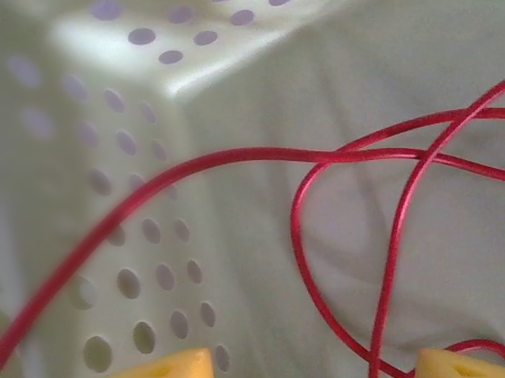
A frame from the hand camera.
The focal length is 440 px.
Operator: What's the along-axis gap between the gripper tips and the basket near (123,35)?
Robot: The basket near (123,35): 7.7 cm.
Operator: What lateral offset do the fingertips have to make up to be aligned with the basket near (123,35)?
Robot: Probably 5.9 cm to the left.
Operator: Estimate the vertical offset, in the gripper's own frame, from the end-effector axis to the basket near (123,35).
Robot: 6.1 cm up.
